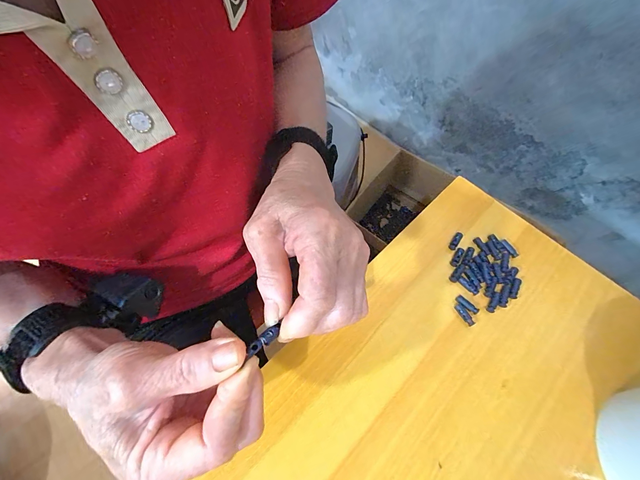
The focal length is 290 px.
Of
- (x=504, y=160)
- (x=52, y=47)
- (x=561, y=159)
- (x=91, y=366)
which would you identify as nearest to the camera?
(x=52, y=47)

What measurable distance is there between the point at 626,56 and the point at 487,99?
274 millimetres

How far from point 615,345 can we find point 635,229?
0.659 m

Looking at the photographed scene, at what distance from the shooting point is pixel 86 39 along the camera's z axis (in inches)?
5.27

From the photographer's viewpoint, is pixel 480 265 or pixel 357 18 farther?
pixel 357 18

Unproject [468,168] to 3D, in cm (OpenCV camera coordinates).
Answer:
(48.0, -23.2, 94.3)

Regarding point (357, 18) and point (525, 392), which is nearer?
point (525, 392)

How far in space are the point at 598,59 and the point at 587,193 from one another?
12.40 inches

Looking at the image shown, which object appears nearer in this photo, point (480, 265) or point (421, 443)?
point (421, 443)

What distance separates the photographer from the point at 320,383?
0.871ft

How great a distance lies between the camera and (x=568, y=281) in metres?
0.329

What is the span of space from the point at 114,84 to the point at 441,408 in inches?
13.39

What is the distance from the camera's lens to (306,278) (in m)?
0.158

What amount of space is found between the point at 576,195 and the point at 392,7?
0.730m

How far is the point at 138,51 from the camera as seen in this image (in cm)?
15.8

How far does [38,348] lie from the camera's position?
19.3 cm

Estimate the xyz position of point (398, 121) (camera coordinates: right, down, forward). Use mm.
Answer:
(280, -423, 1036)

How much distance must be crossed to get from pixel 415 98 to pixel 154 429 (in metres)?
1.048

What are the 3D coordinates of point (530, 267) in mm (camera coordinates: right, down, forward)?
(241, 31, 333)

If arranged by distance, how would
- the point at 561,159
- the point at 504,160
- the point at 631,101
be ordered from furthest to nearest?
the point at 504,160
the point at 561,159
the point at 631,101

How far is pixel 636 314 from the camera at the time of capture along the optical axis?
1.012 feet

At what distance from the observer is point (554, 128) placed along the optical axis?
2.365 ft

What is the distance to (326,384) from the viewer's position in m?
0.266
